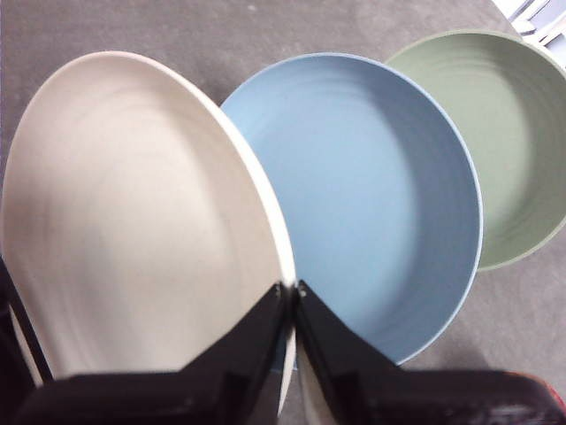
Of the point at (350, 49) and the point at (119, 343), the more distant from the viewpoint is the point at (350, 49).
The distance between the lens and the point at (358, 368) is 0.079 metres.
The distance of the point at (119, 343) from the point at (358, 368) is about 0.160 metres.
The range from the camera to the point at (117, 303) is 0.199 metres.
The picture puts the point at (287, 372) at a depth of 0.123 metres.
